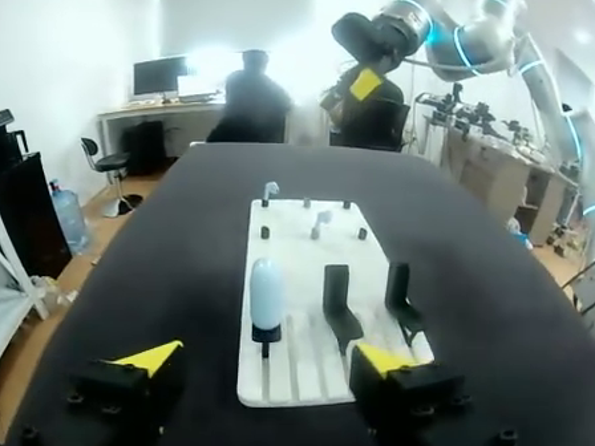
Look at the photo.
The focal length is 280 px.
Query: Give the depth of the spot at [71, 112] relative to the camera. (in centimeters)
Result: 146.4
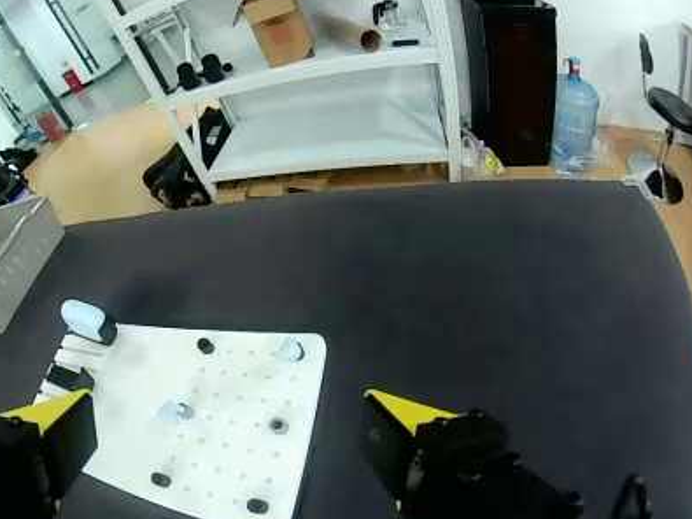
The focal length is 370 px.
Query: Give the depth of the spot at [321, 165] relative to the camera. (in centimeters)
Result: 153.5
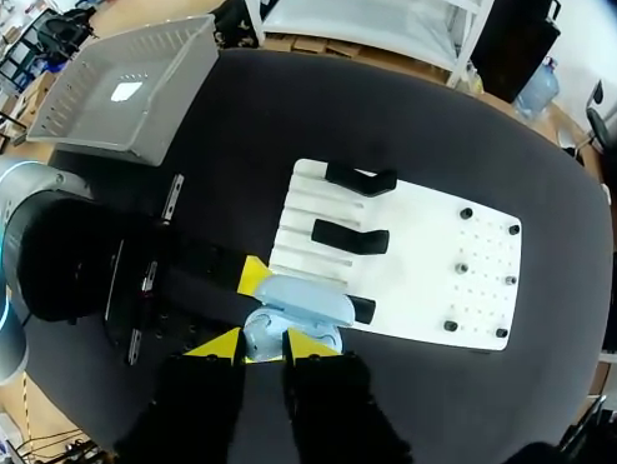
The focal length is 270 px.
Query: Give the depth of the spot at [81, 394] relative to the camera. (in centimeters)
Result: 21.9
